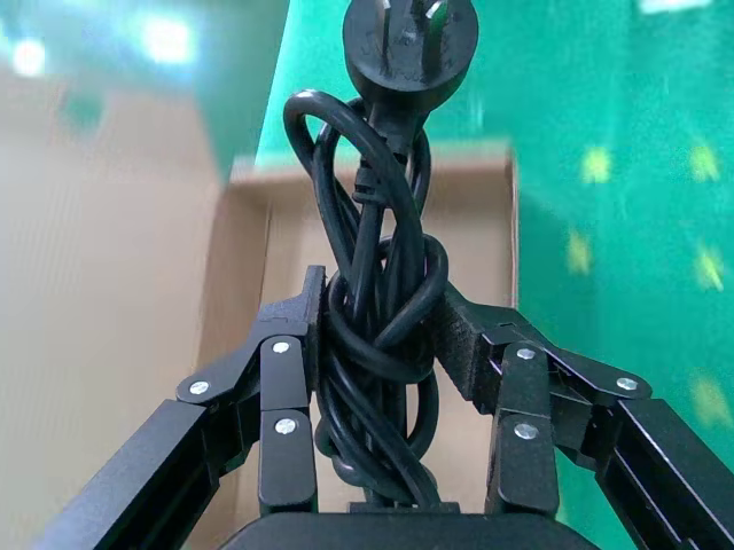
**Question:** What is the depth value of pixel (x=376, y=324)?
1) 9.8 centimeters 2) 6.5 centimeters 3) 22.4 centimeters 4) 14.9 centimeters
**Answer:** 4

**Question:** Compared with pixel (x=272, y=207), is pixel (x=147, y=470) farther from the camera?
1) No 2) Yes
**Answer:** 1

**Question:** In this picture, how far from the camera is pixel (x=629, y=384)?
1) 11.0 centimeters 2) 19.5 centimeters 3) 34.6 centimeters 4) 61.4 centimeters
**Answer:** 1

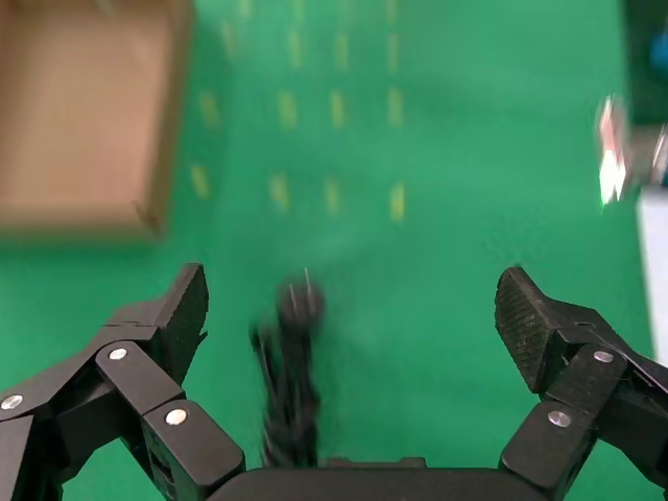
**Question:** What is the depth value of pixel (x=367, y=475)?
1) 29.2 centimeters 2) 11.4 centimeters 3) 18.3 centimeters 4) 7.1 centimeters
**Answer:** 4

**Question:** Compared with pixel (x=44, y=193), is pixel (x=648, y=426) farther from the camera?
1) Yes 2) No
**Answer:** 2

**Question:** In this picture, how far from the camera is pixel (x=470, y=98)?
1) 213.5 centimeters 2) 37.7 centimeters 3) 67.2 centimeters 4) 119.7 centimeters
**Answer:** 2

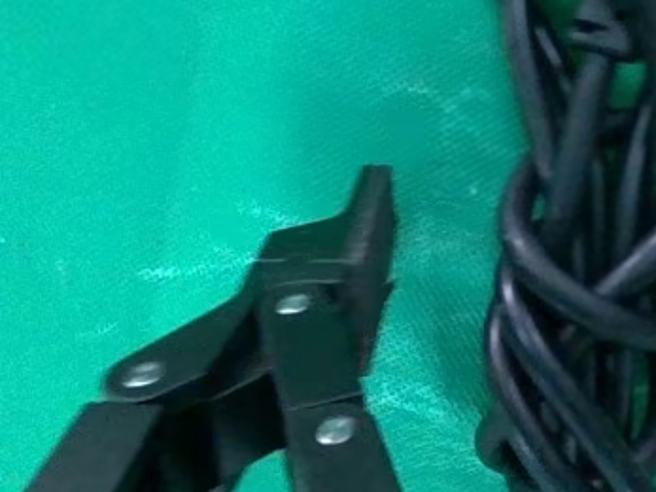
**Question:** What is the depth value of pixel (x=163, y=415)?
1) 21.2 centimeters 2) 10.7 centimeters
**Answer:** 2

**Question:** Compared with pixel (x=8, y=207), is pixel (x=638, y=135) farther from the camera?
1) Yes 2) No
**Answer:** 2

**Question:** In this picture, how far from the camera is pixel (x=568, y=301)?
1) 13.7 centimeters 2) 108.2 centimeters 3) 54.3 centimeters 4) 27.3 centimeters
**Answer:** 1

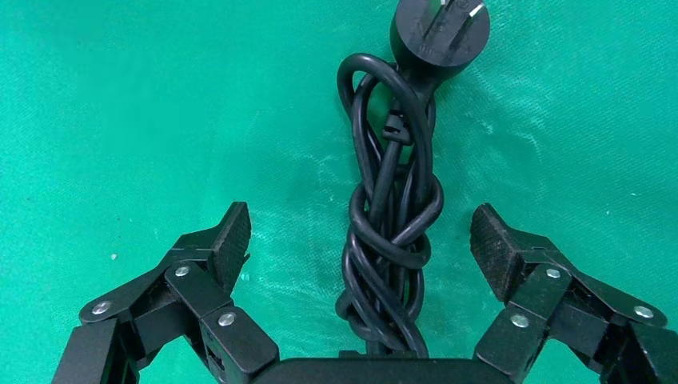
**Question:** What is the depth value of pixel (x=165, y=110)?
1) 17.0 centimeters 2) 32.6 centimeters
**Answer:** 1

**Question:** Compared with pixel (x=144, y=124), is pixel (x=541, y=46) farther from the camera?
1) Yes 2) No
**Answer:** 2

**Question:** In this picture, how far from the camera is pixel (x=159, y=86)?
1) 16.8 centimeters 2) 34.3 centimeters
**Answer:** 1

